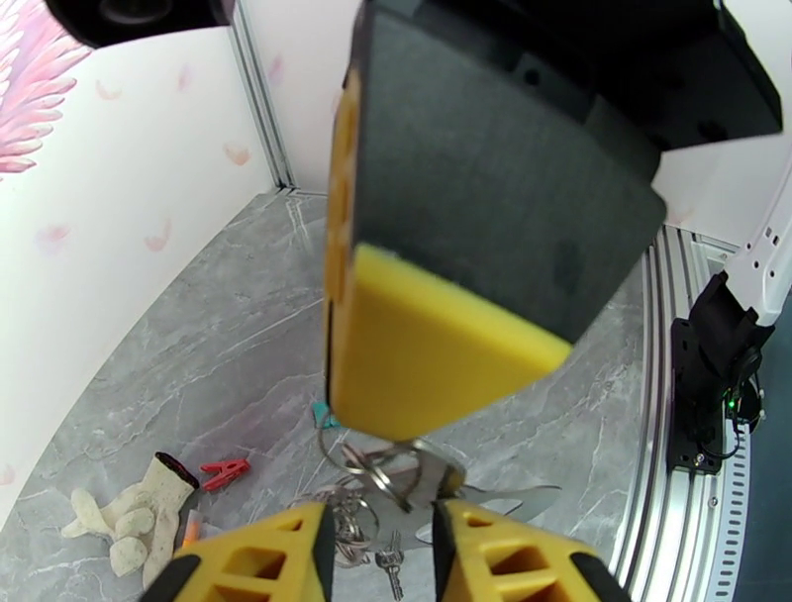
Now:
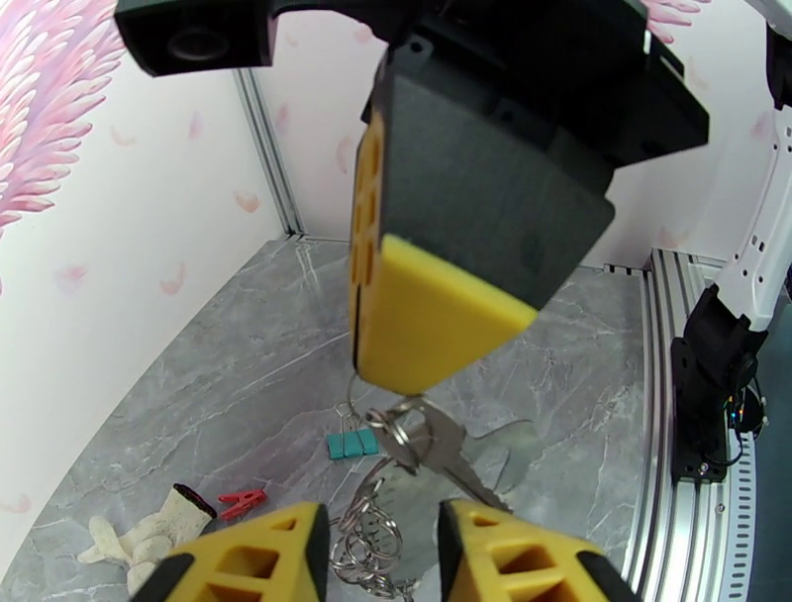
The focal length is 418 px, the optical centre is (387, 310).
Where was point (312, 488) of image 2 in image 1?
[297, 458]
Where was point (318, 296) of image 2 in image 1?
[307, 253]
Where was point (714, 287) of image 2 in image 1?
[723, 275]
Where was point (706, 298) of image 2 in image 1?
[714, 285]
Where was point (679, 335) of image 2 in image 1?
[681, 316]
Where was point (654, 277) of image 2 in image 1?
[656, 253]
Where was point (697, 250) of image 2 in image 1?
[700, 228]
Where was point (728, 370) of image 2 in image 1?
[732, 362]
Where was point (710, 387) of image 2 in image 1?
[711, 376]
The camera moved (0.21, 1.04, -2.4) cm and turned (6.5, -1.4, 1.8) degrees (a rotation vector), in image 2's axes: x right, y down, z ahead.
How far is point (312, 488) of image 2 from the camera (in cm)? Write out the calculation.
Same point in image 1: (297, 458)
Lens distortion: too large to triangulate
Depth ~ 39.8 cm
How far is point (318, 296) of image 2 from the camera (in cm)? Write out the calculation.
Same point in image 1: (307, 253)
Lens distortion: small
With the camera's turn undone = (307, 253) rotated by (-6.5, 1.4, -1.8) degrees = (317, 303)
Disparity in y = 303 - 296 = 7 px, too small to triangulate
Depth ~ 65.7 cm
